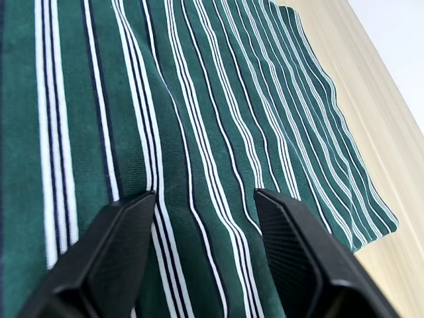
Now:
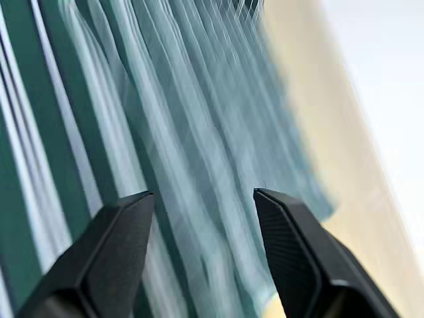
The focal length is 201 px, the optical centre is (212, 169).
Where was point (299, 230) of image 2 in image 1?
on the gripper
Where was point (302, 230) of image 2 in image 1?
on the gripper
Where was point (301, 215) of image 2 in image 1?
on the gripper
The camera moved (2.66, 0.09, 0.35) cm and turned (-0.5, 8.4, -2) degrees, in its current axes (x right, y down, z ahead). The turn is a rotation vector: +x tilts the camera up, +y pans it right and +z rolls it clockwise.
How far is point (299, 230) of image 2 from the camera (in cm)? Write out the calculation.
Match in image 1: it moves with the camera, so can't triangulate
Depth by eye: about 5.9 cm
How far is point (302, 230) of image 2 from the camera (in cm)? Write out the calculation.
Match in image 1: it moves with the camera, so can't triangulate
Depth by eye: about 5.9 cm
